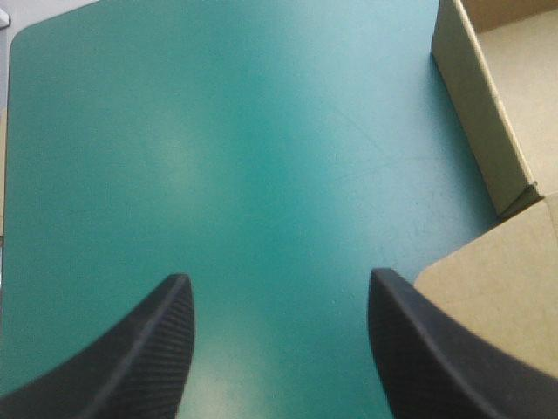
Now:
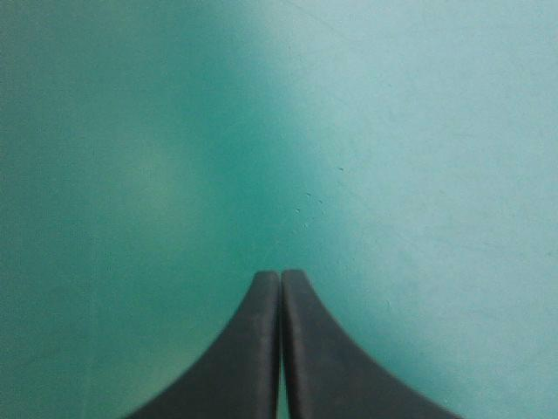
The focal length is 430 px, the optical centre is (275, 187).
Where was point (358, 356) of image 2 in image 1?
on the gripper
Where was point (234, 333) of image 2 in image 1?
on the gripper
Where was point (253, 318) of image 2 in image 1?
on the gripper
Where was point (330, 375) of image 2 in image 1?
on the gripper
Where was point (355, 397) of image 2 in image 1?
on the gripper
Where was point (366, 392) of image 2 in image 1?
on the gripper
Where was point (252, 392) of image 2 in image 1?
on the gripper
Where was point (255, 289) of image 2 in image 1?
on the gripper
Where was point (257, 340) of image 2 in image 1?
on the gripper
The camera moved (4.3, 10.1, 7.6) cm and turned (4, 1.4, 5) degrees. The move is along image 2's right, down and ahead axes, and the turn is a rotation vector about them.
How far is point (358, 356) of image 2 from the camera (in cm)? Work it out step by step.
Same point in image 1: it moves with the camera, so can't triangulate
Estimated depth ≈ 7.6 cm
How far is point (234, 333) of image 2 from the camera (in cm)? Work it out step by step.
Same point in image 1: it moves with the camera, so can't triangulate
Estimated depth ≈ 8.4 cm
